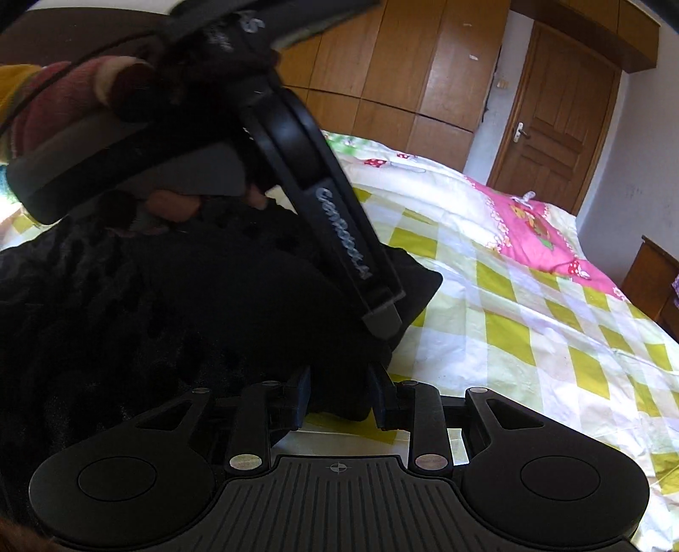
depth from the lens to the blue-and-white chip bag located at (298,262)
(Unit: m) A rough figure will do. Not visible
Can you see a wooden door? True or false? True
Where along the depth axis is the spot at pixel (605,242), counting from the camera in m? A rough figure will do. 1.7
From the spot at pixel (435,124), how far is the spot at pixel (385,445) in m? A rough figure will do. 2.2
